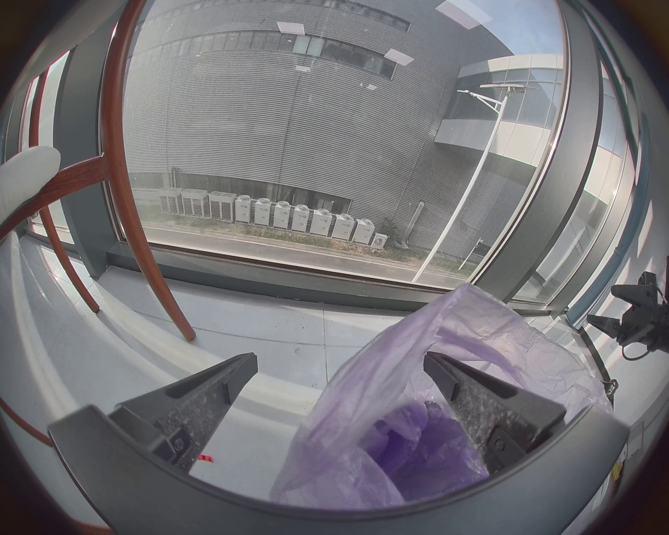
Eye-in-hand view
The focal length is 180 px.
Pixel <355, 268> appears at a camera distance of 0.574 m.
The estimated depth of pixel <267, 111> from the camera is 0.287 m.
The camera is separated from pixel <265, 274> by 0.492 m.
